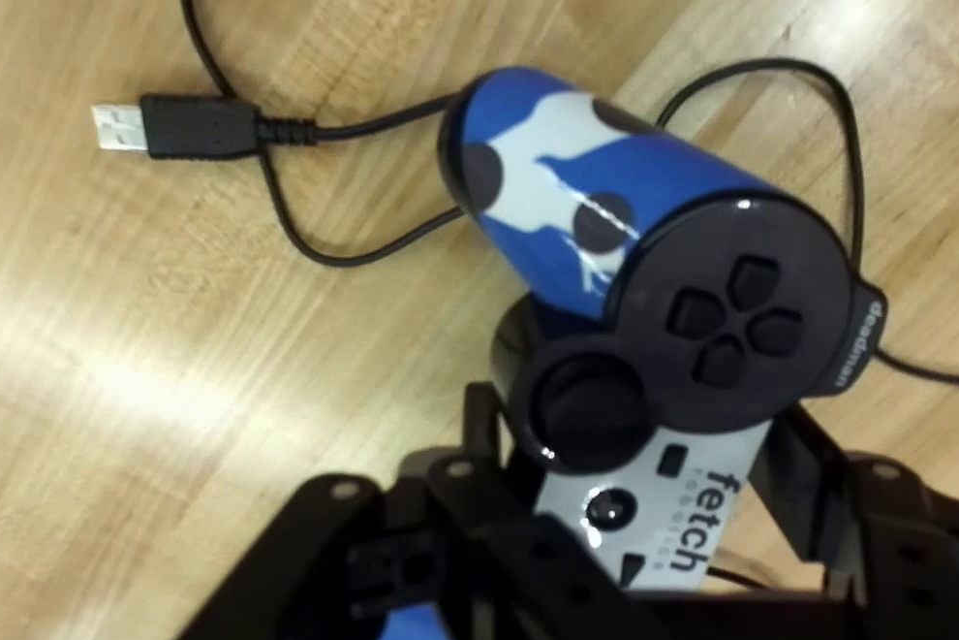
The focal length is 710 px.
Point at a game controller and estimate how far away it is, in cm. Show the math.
Position in the image: (698, 316)
Endpoints: (511, 429), (718, 158)
Apparent span = sqrt((718 - 511)**2 + (429 - 158)**2) = 341 px
True span ~ 6.2 cm
Depth = focal length * true span / apparent span = 710 * 6.2 / 341 = 12.9 cm
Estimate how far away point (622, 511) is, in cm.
14.3
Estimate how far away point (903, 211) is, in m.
0.23
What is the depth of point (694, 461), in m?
0.14
